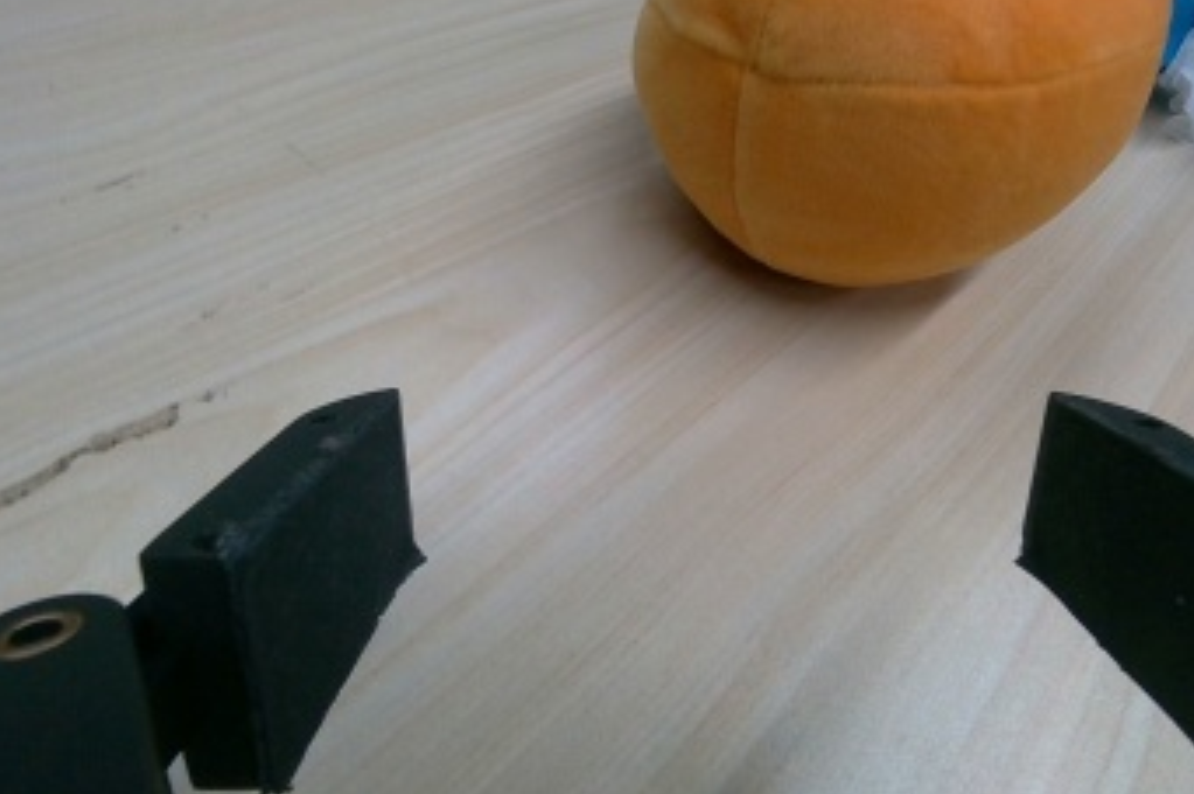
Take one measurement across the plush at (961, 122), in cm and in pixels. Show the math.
Real size: about 11.1 cm
Edge pixels: (649, 122), (1136, 122)
Size in the image = 1136 - 649 = 487 px
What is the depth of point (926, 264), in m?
0.180
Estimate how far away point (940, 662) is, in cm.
15.0
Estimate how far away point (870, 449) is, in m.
0.183
